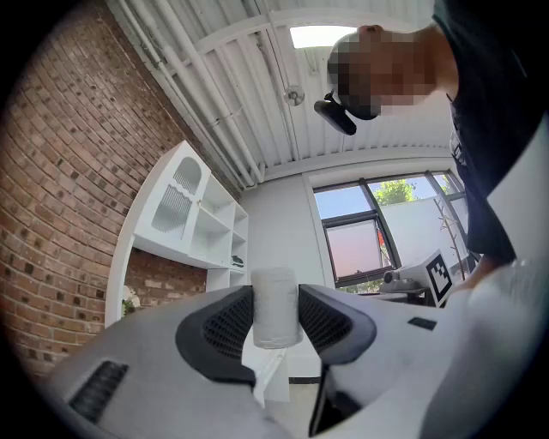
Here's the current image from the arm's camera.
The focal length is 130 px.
The 3D distance between the surface at (392, 197) and the surface at (184, 195) comes to 9.5 ft.
The estimated depth of the surface at (359, 141) from the camera is 6.1 ft.
Relative to the camera, the surface at (289, 114) sits at a depth of 5.0 ft.
The depth of the surface at (392, 197) is 6.1 ft.
Relative to the camera, the surface at (184, 195) sits at a depth of 2.2 ft.
Comparing the surface at (358, 171) and the surface at (263, 240), the smaller distance from the camera belongs to the surface at (263, 240).
The distance separating the surface at (263, 240) and the surface at (358, 171) is roughly 6.5 ft.
